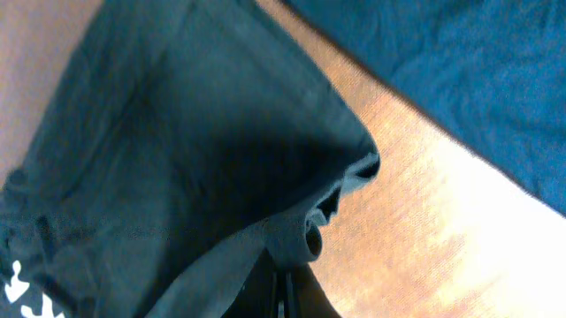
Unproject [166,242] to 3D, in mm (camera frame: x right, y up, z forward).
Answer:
(-119, -89, 300)

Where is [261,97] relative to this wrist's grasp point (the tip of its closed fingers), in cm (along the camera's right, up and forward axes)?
(-1.6, 8.8, 15.6)

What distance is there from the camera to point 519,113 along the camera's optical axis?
201 mm

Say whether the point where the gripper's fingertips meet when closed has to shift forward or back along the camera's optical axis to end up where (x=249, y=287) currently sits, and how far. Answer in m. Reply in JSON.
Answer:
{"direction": "back", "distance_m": 0.029}

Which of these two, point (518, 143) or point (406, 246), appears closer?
point (518, 143)

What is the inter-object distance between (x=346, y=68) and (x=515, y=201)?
0.168m

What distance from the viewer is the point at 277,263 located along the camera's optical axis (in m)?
0.079

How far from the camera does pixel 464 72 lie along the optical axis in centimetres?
20.3

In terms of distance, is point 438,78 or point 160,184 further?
point 160,184

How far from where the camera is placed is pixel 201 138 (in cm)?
27.4

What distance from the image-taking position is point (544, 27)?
7.39 inches

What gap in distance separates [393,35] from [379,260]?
19.0cm

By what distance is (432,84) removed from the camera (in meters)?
0.209

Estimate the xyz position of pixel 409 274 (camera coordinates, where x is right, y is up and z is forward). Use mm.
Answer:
(115, -104, 255)

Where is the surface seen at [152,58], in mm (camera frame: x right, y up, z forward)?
(-118, 92, 264)

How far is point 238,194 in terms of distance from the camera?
10.64 inches

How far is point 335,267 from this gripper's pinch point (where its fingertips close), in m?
0.199

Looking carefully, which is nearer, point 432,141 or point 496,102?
point 496,102

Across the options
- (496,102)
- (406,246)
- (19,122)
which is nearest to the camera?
(496,102)

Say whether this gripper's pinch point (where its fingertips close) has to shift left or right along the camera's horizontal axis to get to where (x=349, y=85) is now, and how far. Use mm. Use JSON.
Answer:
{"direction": "right", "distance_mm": 57}

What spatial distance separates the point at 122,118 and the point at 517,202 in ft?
1.174

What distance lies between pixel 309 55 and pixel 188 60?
0.357 feet

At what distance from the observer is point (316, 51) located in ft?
0.783

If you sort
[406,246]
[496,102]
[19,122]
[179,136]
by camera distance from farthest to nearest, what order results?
[19,122]
[179,136]
[406,246]
[496,102]

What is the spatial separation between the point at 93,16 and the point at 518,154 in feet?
1.312

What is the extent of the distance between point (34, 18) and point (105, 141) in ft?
0.534

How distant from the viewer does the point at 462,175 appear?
0.227m
